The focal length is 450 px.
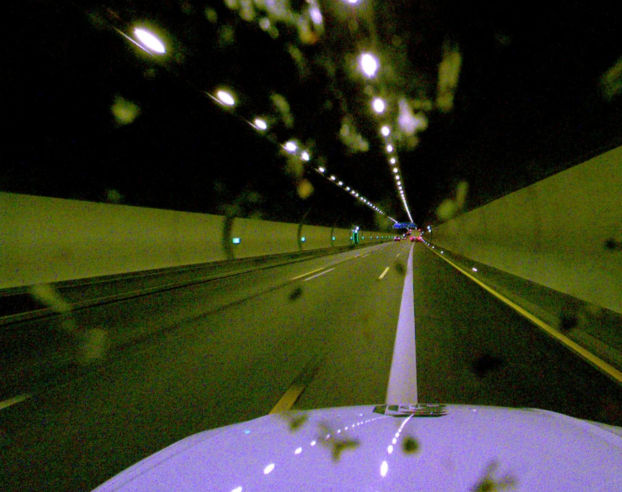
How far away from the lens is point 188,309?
10900 millimetres

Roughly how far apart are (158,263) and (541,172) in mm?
19131

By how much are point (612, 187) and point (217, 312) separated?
8333 mm

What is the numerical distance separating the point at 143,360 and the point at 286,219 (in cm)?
3982

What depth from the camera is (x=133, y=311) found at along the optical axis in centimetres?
1104

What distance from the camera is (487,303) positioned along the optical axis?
9566mm

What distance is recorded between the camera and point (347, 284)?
582 inches

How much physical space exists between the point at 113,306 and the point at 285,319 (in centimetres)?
518

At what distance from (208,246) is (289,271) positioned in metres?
10.4

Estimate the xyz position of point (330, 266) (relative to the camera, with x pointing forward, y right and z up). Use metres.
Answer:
(24.30, 1.27, -1.08)

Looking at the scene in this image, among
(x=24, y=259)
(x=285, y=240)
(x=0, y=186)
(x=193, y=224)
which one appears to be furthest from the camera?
(x=285, y=240)

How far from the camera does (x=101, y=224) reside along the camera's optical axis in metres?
20.7

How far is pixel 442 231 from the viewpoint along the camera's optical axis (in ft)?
191

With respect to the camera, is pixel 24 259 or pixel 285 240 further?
pixel 285 240

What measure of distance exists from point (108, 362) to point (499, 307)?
680cm

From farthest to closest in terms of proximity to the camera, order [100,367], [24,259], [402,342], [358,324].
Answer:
[24,259]
[358,324]
[402,342]
[100,367]

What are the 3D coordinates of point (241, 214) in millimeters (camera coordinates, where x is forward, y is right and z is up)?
(34605, -4688, 2340)

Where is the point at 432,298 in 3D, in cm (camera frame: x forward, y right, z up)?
(1069, 304, -127)

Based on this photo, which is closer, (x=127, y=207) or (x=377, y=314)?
(x=377, y=314)

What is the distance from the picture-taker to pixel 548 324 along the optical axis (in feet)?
23.0

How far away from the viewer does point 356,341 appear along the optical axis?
6696mm

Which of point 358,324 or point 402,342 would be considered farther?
point 358,324

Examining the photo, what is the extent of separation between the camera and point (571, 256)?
32.1 feet
